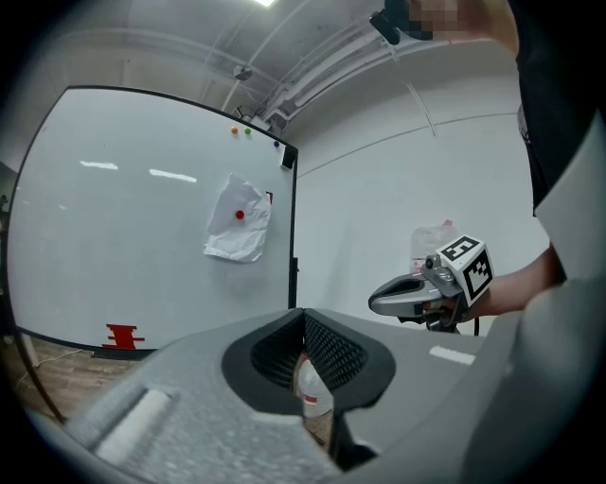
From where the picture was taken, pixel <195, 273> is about 382 millimeters away.
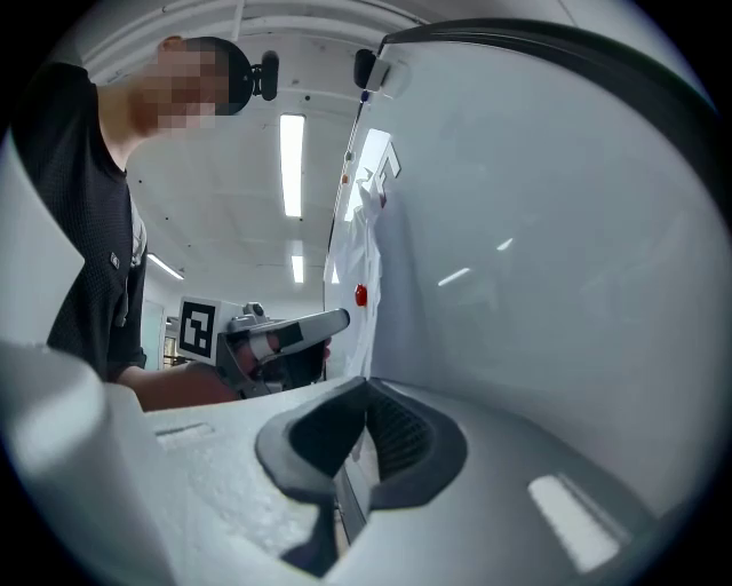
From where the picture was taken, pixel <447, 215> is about 82 millimeters away.
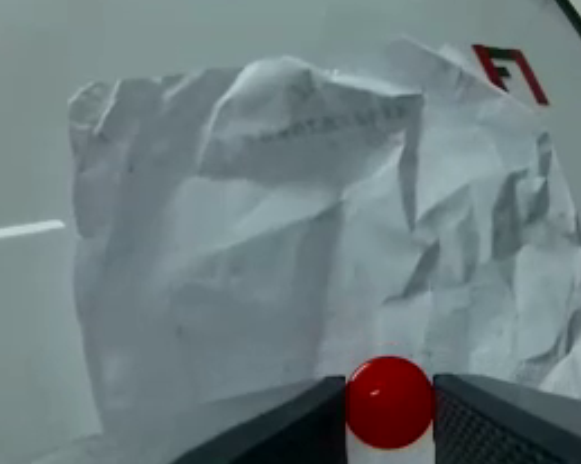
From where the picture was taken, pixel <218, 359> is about 127 millimeters away.
